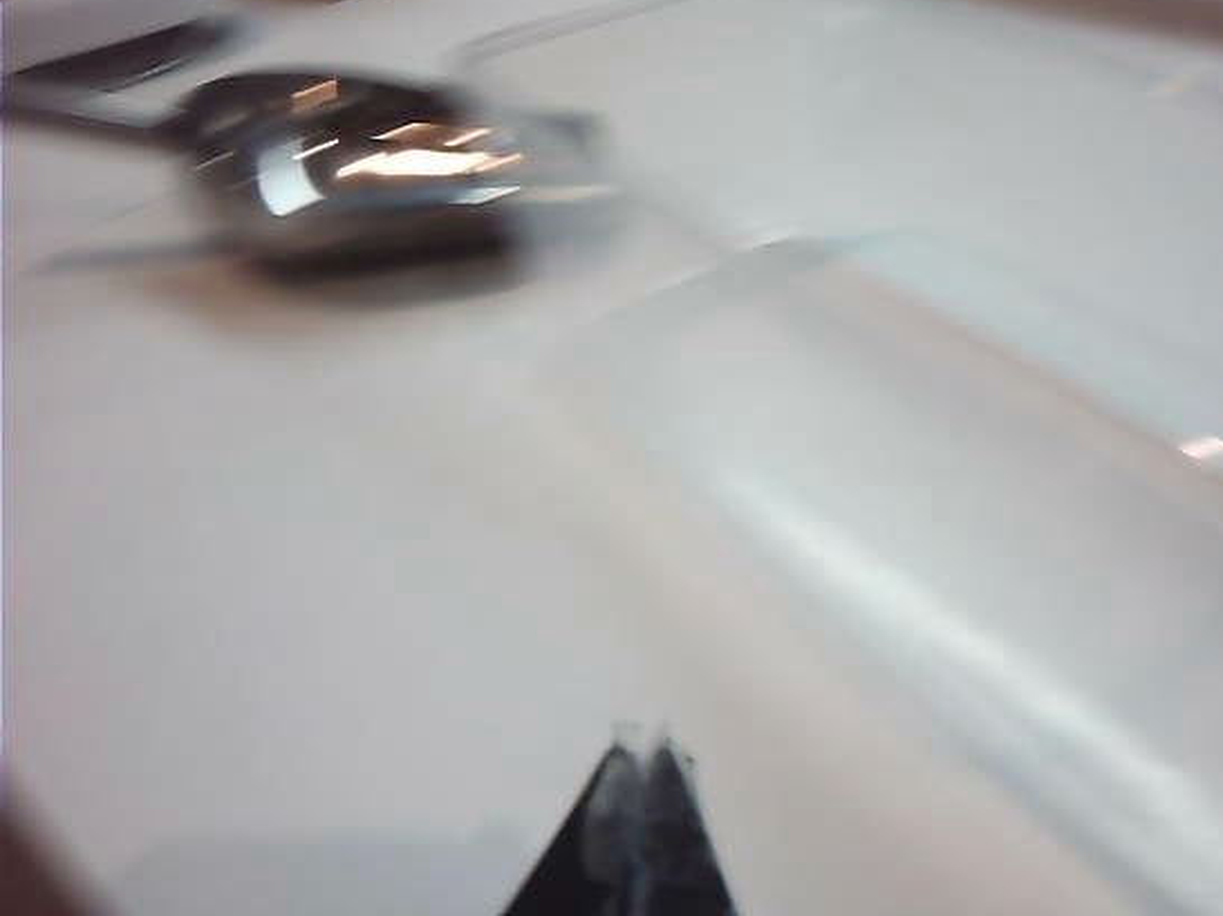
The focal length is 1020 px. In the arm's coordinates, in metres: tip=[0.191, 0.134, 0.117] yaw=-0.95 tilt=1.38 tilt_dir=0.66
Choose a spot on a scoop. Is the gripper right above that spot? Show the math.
Scoop: at (370, 169)
Spot straight below the gripper: below the image
Gap right in the image: about -0.135 m
Gap up in the image: about 0.296 m
Image right, in the arm's axes = (cos(yaw), sin(yaw)) = (cos(-0.95), sin(-0.95)) = (0.582, -0.813)
Image up, in the arm's axes = (-sin(yaw), cos(yaw)) = (0.813, 0.582)
Move = gap right * image right + gap up * image up = -0.135 * (0.582, -0.813) + 0.296 * (0.813, 0.582) = (0.162, 0.282) m
New position = tip + move = (0.191, 0.134) + (0.162, 0.282) = (0.353, 0.416) m
Length of the move = sqrt(0.162^2 + 0.282^2) = 0.325 m
Lined up (within 0.02 m)? 0.325 >= 0.02, so no
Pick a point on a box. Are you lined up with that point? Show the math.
Box: at (1006, 513)
Spot straight below the gripper: below the image
Gap right in the image: about 0.074 m
Gap up in the image: about 0.145 m
Image right, in the arm's axes = (cos(yaw), sin(yaw)) = (cos(-0.95), sin(-0.95)) = (0.582, -0.813)
Image up, in the arm's axes = (-sin(yaw), cos(yaw)) = (0.813, 0.582)
Move = gap right * image right + gap up * image up = 0.074 * (0.582, -0.813) + 0.145 * (0.813, 0.582) = (0.161, 0.024) m
New position = tip + move = (0.191, 0.134) + (0.161, 0.024) = (0.352, 0.158) m
Length of the move = sqrt(0.161^2 + 0.024^2) = 0.163 m
Lined up (within 0.02 m)? 0.163 >= 0.02, so no
